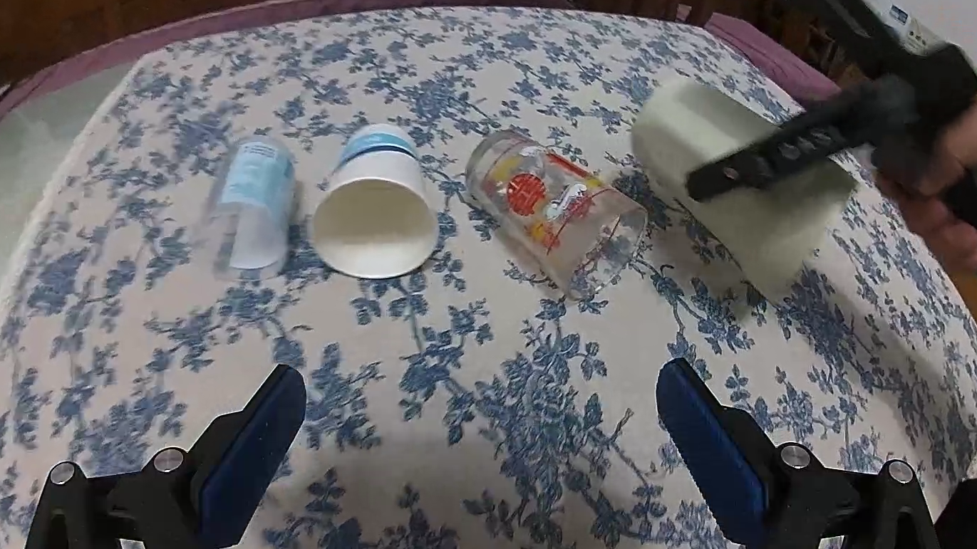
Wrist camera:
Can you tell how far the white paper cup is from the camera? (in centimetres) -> about 23.7 centimeters
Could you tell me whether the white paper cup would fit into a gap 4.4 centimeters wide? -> no
